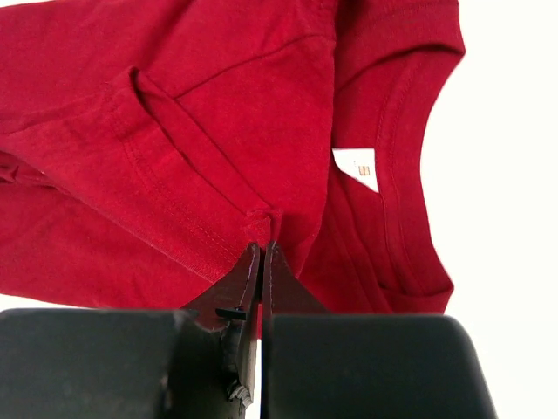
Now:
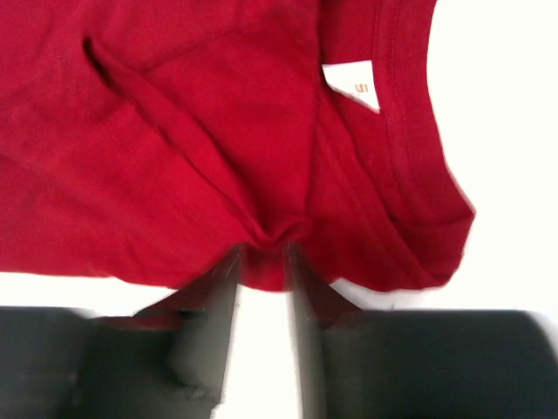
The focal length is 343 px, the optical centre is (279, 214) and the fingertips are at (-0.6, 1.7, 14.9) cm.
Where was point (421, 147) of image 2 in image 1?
[411, 223]
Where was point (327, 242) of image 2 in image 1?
[321, 299]
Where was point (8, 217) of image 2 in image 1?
[20, 245]
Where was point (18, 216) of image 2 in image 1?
[32, 245]
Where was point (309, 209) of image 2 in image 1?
[308, 269]
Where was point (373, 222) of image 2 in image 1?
[364, 285]
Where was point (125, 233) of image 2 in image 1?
[134, 269]
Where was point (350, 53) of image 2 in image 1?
[357, 141]
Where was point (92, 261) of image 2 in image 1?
[98, 295]
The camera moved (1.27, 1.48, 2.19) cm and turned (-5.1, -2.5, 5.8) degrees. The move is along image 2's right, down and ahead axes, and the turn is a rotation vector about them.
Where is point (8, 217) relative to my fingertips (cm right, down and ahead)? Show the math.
In image 1: (20, 245)
Lens distortion: small
With the camera's turn undone = (20, 245) rotated by (5.1, 2.5, -5.8) degrees = (47, 238)
Parallax in x = 47 − 8 = 39 px
Pixels from centre = 47 − 279 = -232 px
Depth = (focal length × move right − pixels from centre × move ahead) ÷ parallax = (343 × 1.27 − (-232) × 2.19) ÷ 39 = (435.61 − (-508.08)) ÷ 39 = 943.69 ÷ 39 = 24.2 cm
Right of the camera ≈ -19.4 cm
Down from the camera ≈ 0.2 cm
Offset = (right, down, depth) − fingertips = (-19.4, 0.2, 24.2) − (-0.6, 1.7, 14.9) = (-18.8, -1.5, 9.3) cm
Is that point where the fingertips would close? no
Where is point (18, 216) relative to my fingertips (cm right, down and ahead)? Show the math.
In image 1: (32, 245)
Lens distortion: small
With the camera's turn undone = (32, 245) rotated by (5.1, 2.5, -5.8) degrees = (58, 237)
Parallax in x = 58 − 18 = 40 px
Pixels from centre = 58 − 279 = -221 px
Depth = (focal length × move right − pixels from centre × move ahead) ÷ parallax = (343 × 1.27 − (-221) × 2.19) ÷ 40 = (435.61 − (-483.99)) ÷ 40 = 919.6 ÷ 40 = 23.0 cm
Right of the camera ≈ -17.8 cm
Down from the camera ≈ 0.1 cm
Offset = (right, down, depth) − fingertips = (-17.8, 0.1, 23.0) − (-0.6, 1.7, 14.9) = (-17.2, -1.6, 8.1) cm
Is that point where the fingertips would close? no
